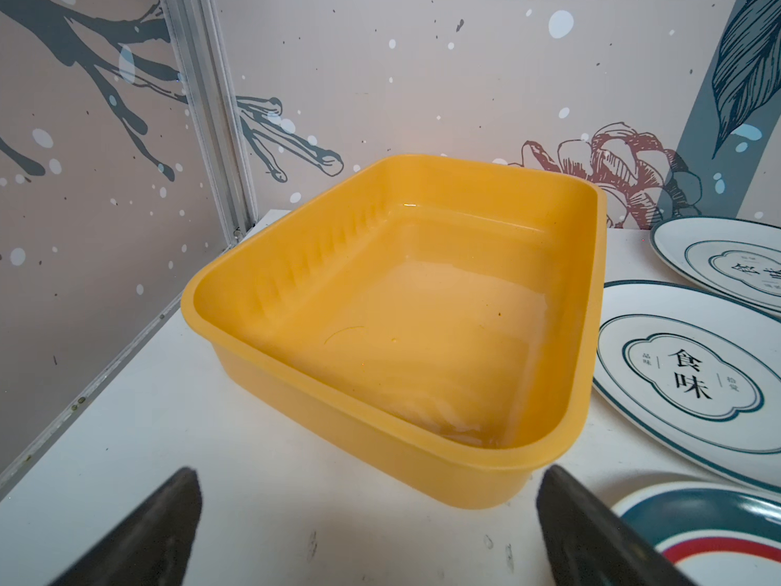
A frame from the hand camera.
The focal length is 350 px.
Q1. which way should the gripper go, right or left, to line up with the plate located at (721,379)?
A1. right

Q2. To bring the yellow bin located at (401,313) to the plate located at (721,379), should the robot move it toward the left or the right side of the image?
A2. right

